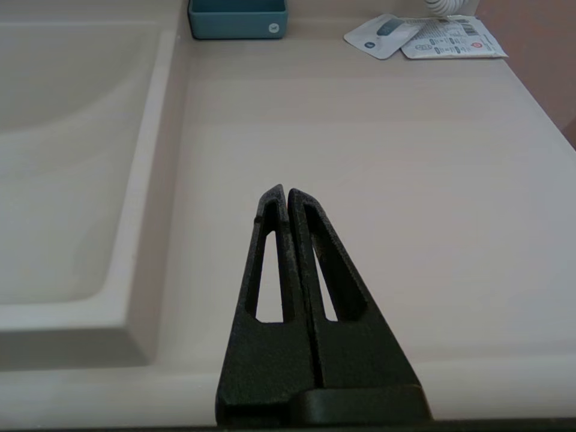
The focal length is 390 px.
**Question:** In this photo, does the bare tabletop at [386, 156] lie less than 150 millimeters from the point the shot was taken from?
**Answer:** No.

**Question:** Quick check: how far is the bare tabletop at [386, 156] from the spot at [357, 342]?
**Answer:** About 309 millimeters.

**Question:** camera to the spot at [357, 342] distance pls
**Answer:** About 77 millimeters.

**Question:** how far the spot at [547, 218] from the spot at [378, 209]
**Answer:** About 140 millimeters.

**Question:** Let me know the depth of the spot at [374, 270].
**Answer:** About 291 millimeters.

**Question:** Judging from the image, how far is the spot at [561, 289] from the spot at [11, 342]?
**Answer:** About 366 millimeters.

